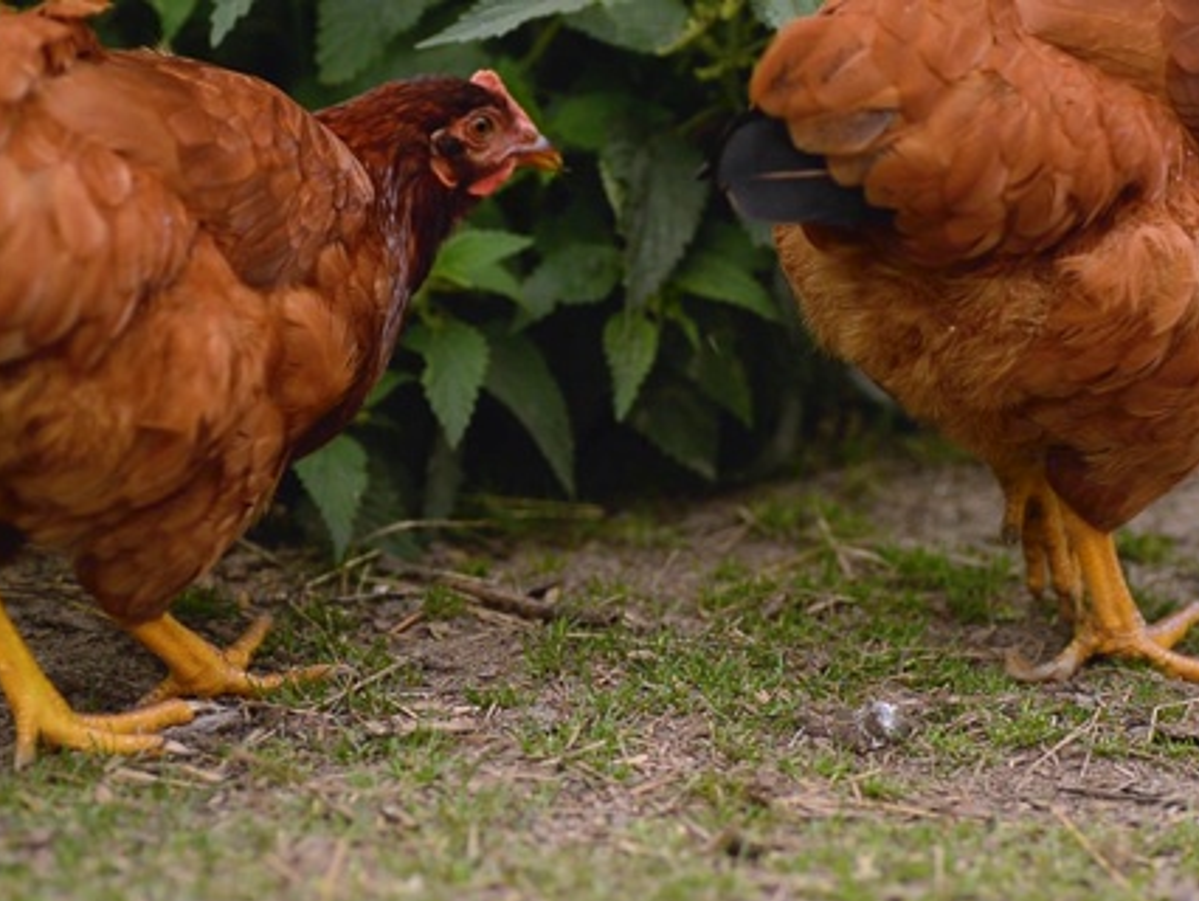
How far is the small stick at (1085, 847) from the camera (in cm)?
342.2
